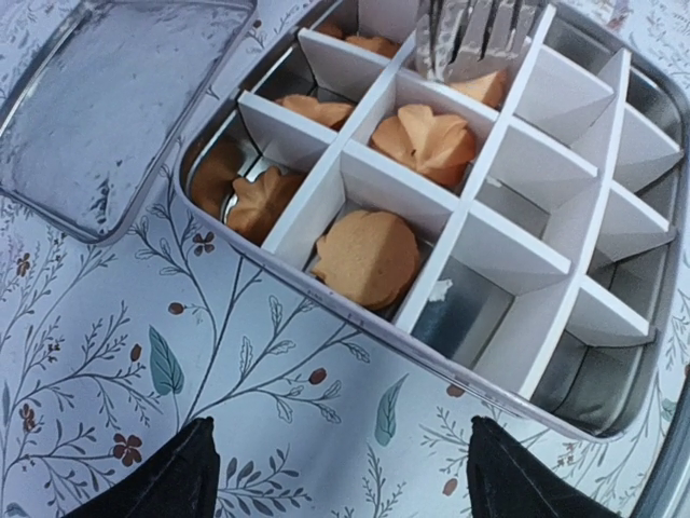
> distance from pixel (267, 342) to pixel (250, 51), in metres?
About 0.164 m.
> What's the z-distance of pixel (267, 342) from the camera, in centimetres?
I'd estimate 15.2 cm.
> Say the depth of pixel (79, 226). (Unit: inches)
Depth: 6.5 in.
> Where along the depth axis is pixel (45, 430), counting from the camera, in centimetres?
Estimated at 14.1 cm.
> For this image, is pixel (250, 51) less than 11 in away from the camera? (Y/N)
Y
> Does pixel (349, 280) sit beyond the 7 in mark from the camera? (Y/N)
N
